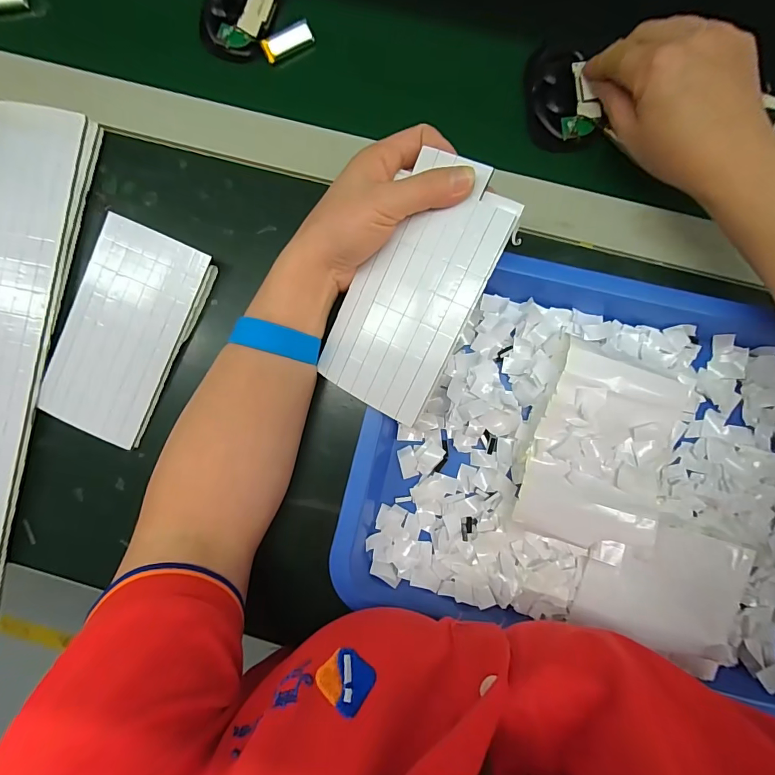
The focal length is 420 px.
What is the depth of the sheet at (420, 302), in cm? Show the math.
Edges: (476, 162), (357, 398)
Real span ≈ 17.4 cm
Span in the image = √((476 - 357)² + (398 - 162)²) = 264 px
Depth = focal length × real span / span in the image = 420 × 17.4 / 264 = 27.7 cm
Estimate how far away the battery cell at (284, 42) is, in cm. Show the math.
Edges: (264, 54), (311, 30)
Real span ≈ 4.4 cm
Span in the image = √((311 - 264)² + (54 - 30)²) = 53 px
Depth = focal length × real span / span in the image = 420 × 4.4 / 53 = 34.9 cm
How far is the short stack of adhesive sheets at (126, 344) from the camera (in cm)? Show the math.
Edges: (166, 235), (79, 430)
Real span ≈ 16.5 cm
Span in the image = √((166 - 79)² + (430 - 235)²) = 214 px
Depth = focal length × real span / span in the image = 420 × 16.5 / 214 = 32.4 cm
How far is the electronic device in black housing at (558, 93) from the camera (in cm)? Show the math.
Edges: (562, 47), (562, 152)
Real span ≈ 8.2 cm
Span in the image = 152 - 47 = 105 px
Depth = focal length × real span / span in the image = 420 × 8.2 / 105 = 32.8 cm
